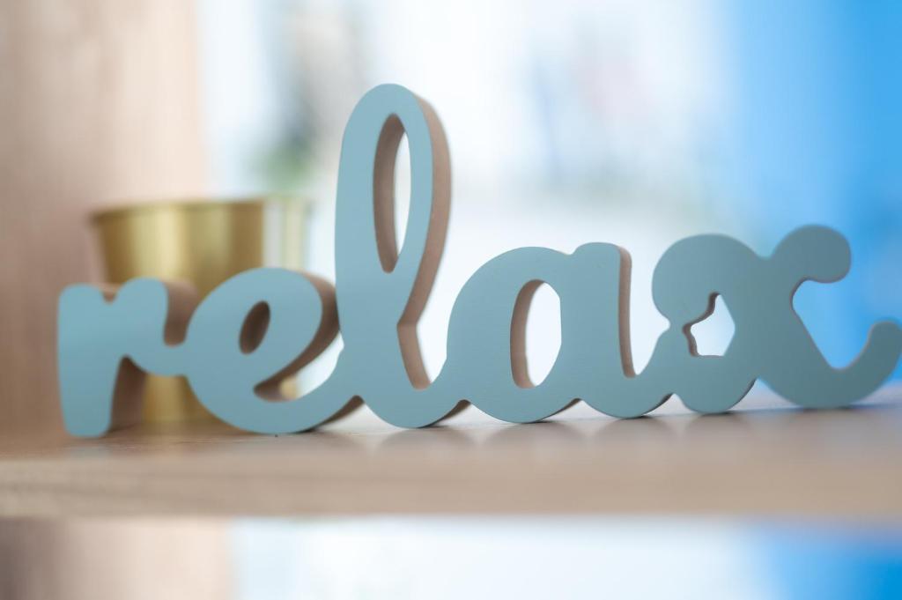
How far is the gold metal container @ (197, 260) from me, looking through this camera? 22.4 inches.
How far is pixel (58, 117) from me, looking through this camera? 23.8 inches.
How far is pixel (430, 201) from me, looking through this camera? 18.3 inches.
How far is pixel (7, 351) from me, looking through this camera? 22.4 inches.
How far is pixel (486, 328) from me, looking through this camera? 17.9 inches.
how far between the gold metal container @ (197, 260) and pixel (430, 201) 5.7 inches.
